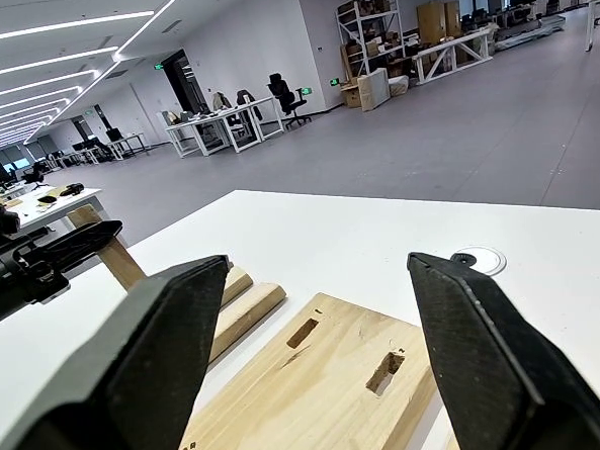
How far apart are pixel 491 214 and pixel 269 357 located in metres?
0.319

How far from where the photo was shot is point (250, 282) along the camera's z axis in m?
0.427

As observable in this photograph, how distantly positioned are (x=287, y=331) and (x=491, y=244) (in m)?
0.242

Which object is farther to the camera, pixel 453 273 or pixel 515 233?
pixel 515 233

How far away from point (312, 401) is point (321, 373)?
23 mm

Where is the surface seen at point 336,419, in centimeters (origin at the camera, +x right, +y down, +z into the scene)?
(2.4, 12.7, 19.2)

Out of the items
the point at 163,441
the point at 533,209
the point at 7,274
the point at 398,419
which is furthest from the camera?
the point at 533,209

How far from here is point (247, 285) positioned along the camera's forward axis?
0.425 m

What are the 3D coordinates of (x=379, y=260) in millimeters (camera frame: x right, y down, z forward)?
(99, 44, 375)

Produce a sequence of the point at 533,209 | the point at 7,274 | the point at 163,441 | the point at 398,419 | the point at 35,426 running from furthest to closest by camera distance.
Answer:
the point at 533,209 > the point at 7,274 > the point at 398,419 > the point at 163,441 > the point at 35,426

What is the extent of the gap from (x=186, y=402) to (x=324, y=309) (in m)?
0.228

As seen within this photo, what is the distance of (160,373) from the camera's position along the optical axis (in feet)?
0.207

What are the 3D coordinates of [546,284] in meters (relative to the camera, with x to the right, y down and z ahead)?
(0.218, 0.053, 0.262)

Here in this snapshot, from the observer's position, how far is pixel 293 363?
24.5cm

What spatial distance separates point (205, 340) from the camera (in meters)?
0.084

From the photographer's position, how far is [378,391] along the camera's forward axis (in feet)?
0.698

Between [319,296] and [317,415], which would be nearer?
[317,415]

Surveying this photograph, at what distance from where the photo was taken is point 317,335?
264 mm

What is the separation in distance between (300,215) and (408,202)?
0.196m

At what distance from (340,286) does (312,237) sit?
0.483ft

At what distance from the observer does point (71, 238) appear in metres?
0.300

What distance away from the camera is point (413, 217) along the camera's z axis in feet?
1.434

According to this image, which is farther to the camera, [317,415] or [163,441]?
[317,415]
